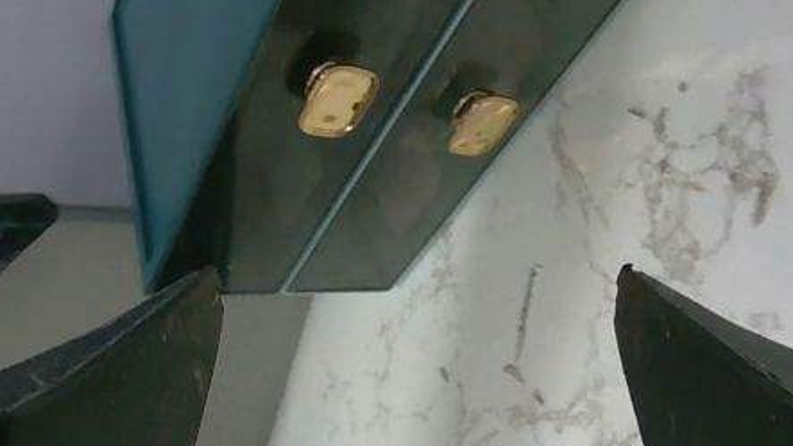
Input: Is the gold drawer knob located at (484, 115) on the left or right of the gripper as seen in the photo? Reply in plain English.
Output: Compared with the jaws, the gold drawer knob located at (484, 115) is off to the right.
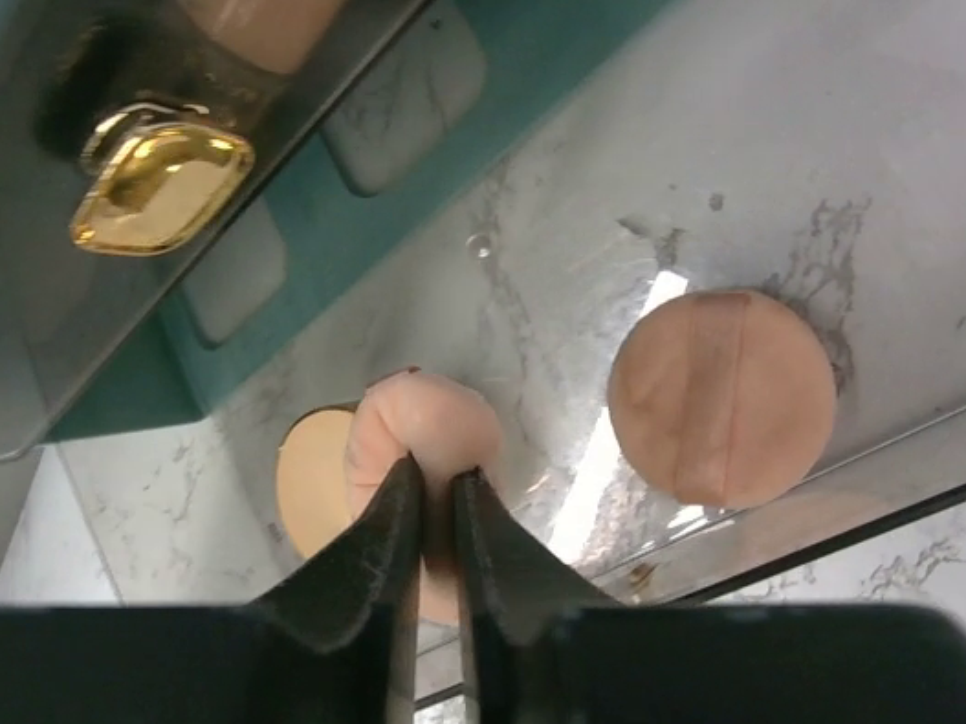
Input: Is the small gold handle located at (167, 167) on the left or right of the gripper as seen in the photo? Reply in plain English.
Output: Compared with the jaws, the small gold handle located at (167, 167) is off to the left.
